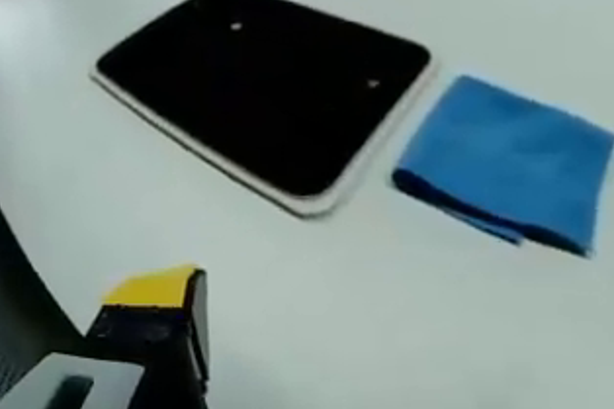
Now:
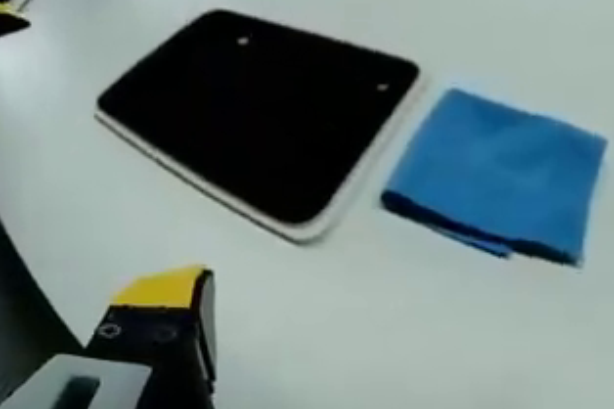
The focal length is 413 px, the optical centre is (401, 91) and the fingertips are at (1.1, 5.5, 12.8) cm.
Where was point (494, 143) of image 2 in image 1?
[506, 130]
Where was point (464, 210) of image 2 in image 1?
[476, 193]
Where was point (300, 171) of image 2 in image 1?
[307, 145]
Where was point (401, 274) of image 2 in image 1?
[411, 255]
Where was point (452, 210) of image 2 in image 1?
[464, 193]
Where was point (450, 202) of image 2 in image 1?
[462, 185]
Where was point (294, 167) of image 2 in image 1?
[301, 141]
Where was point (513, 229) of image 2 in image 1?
[525, 215]
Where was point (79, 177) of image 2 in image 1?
[73, 139]
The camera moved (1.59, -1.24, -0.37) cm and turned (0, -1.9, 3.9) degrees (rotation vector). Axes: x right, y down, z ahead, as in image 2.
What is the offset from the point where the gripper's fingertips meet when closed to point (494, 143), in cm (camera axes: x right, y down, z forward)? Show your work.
Match in image 1: (506, 130)
Lens distortion: small
Corrected for the turn = (506, 130) rotated by (0, 1.9, -3.9) degrees = (523, 123)
Disparity in x = 523 - 494 = 29 px
Pixels from centre = 523 - 401 = 122 px
Depth = (focal length × move right - pixels from centre × move ahead) / disparity = (413 × 1.59 - 122 × (-0.37)) / 29 = (656.67 - (-45.14)) / 29 = 701.81 / 29 = 24.2 cm
Right of the camera ≈ 5.6 cm
Down from the camera ≈ 3.1 cm
Offset = (right, down, depth) - fingertips = (5.6, 3.1, 24.2) - (1.1, 5.5, 12.8) = (4.5, -2.4, 11.4) cm
If I closed now, would that point be between the fingertips? no
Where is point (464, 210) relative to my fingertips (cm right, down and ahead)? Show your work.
Match in image 1: (476, 193)
Lens distortion: small
Corrected for the turn = (476, 193) rotated by (0, 1.9, -3.9) degrees = (497, 188)
Disparity in x = 497 - 464 = 33 px
Pixels from centre = 497 - 401 = 96 px
Depth = (focal length × move right - pixels from centre × move ahead) / disparity = (413 × 1.59 - 96 × (-0.37)) / 33 = (656.67 - (-35.52)) / 33 = 692.19 / 33 = 21.0 cm
Right of the camera ≈ 3.3 cm
Down from the camera ≈ 6.2 cm
Offset = (right, down, depth) - fingertips = (3.3, 6.2, 21.0) - (1.1, 5.5, 12.8) = (2.2, 0.7, 8.2) cm
If I closed now, would that point be between the fingertips? no
